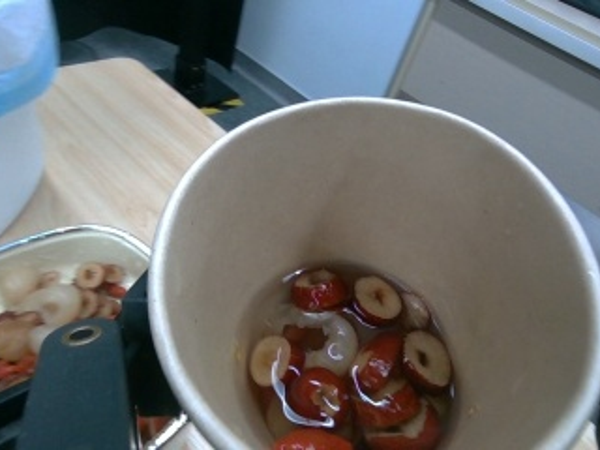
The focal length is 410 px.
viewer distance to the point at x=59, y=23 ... 4.9 feet
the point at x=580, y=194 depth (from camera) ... 3.9 feet
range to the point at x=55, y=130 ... 1.6 feet
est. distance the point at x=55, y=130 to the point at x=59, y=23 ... 4.3 feet
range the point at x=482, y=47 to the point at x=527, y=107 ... 0.8 feet
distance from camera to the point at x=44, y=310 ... 0.6 feet
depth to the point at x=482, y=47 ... 4.0 feet
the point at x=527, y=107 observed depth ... 3.9 feet
